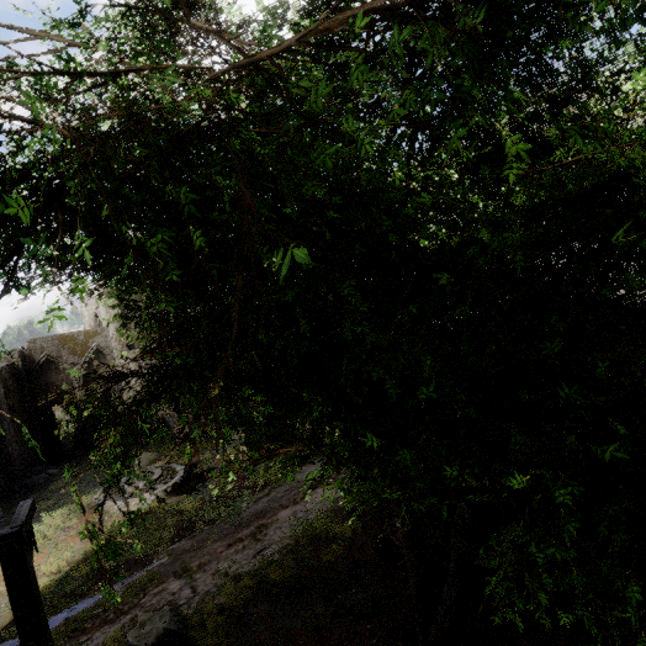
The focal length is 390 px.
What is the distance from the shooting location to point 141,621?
982 cm

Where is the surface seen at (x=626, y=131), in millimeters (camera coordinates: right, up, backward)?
(1664, 1048, -2325)

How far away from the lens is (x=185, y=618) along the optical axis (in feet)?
32.1

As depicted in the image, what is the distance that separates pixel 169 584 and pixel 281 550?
3527 mm

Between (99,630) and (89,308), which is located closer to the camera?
(99,630)

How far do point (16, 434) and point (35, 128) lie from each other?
32.7 m

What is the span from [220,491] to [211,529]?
302cm

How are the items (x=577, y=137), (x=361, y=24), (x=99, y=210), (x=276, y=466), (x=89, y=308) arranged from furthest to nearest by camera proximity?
1. (x=89, y=308)
2. (x=276, y=466)
3. (x=99, y=210)
4. (x=361, y=24)
5. (x=577, y=137)

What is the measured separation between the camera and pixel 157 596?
11071 millimetres

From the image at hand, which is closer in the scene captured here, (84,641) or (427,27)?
(427,27)

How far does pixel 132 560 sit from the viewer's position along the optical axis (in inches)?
516

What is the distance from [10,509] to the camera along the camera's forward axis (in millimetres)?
20474

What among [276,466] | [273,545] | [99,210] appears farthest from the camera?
[276,466]

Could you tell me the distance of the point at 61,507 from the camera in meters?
17.9

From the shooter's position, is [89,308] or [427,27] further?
[89,308]

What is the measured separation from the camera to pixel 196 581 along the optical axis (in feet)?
37.5

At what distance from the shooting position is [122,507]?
655 inches

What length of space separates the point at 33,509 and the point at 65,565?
10324 mm

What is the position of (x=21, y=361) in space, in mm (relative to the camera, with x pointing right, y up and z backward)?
(-22849, -3017, -28389)

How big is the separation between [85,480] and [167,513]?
10.7 m

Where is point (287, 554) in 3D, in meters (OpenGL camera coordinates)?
(-1.16, -7.36, -12.14)

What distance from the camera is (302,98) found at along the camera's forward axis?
200 centimetres

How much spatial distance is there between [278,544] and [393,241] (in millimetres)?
12804
